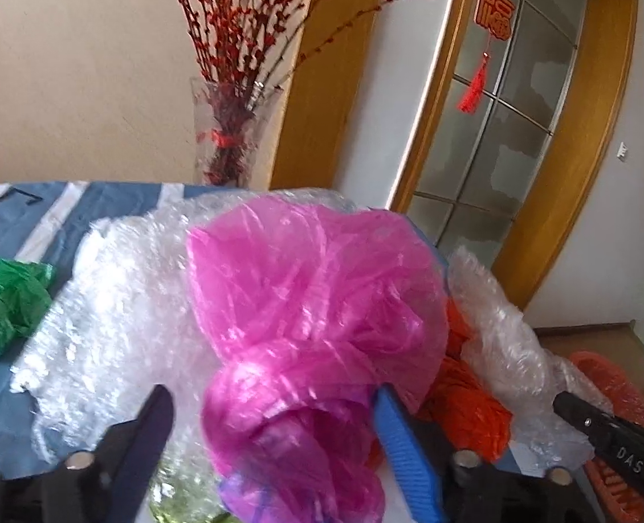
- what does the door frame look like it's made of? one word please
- wood
- Give the depth of the spot at (459, 33) relative to the camera. (Unit: inches)
- 29.8 in.
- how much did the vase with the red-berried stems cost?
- i can't tell the vase's price from a photo.
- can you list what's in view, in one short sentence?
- there are pink, green, orange and clear plastic bags or wraps, a vase of red-berried stems, a red basket, a glass-paned door with a red tassel ornament, and dark gripper parts.
- Let me know the depth of the small green bag at (3, 307). (Unit: inches)
- 6.4 in.
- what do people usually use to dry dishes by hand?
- a tea towel
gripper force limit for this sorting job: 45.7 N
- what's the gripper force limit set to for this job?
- the gripper force limit is 45.7 N.
- camera to the pink bag at (306, 319) distance pls
(Unit: inches)
- 4.9 in.
- Distance of the spot at (119, 209) from camera < 20 in?
- Yes.
